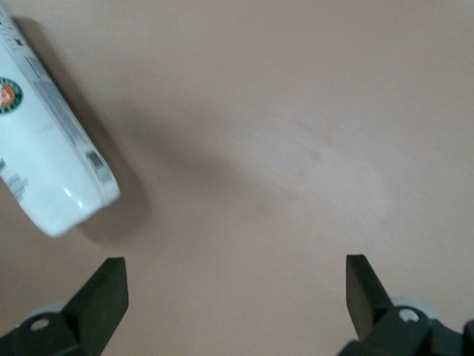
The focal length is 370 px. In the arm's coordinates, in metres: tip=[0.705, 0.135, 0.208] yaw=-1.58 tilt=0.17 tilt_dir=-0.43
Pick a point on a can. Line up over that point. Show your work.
Can: pixel (28, 114)
Where the gripper would land: (234, 193)
Gap right in the picture ≈ -0.168 m
Gap up in the picture ≈ 0.075 m
Picture right, in the arm's axes = (cos(yaw), sin(yaw)) = (cos(-1.58), sin(-1.58)) = (-0.009, -1.000)
Picture up, in the arm's axes = (-sin(yaw), cos(yaw)) = (1.000, -0.009)
Move = gap right · picture right + gap up · picture up = -0.168 · (-0.009, -1.000) + 0.075 · (1.000, -0.009) = (0.077, 0.167) m
New position = tip + move = (0.705, 0.135) + (0.077, 0.167) = (0.782, 0.302) m
Length of the move = √(0.077² + 0.167²) = 0.184 m
Lined up before the move (within 0.02 m)? 0.184 ≥ 0.02, so no
